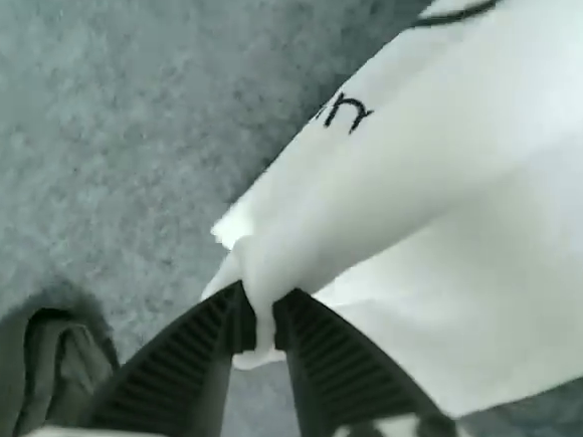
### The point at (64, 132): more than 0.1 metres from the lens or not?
Yes.

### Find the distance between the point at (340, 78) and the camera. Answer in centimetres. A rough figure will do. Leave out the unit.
20

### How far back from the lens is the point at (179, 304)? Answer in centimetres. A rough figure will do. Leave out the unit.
22

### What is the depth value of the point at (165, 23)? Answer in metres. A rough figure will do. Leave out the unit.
0.22

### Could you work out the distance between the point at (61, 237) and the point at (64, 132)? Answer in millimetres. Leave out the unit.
54

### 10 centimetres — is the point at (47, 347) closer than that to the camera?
No.

